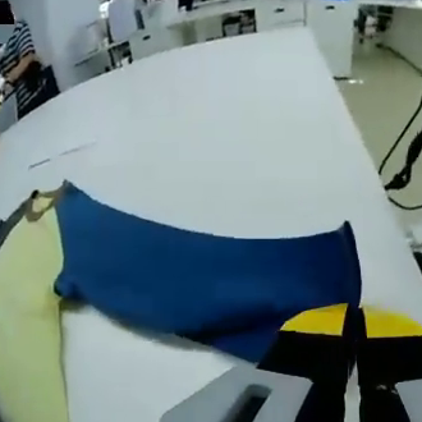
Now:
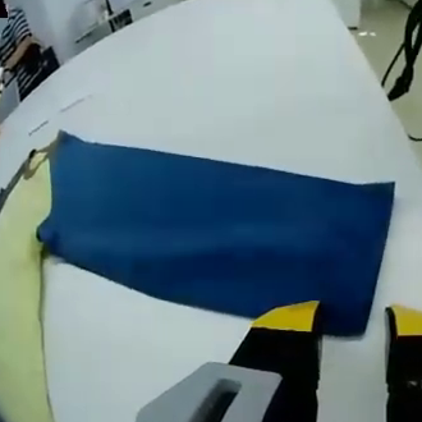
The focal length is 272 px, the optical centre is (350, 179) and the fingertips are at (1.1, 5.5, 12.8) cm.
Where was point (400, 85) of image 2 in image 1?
[398, 180]
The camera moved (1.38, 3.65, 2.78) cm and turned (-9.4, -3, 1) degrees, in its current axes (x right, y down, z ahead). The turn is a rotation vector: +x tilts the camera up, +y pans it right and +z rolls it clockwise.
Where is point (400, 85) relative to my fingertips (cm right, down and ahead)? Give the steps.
Match in image 1: (398, 180)
Lens distortion: too large to triangulate
Depth ≈ 21.7 cm
Right of the camera ≈ 4.3 cm
Down from the camera ≈ -8.0 cm
Offset = (right, down, depth) - fingertips = (4.3, -8.0, 21.7) - (1.1, 5.5, 12.8) = (3.2, -13.5, 8.9) cm
Between the fingers? no
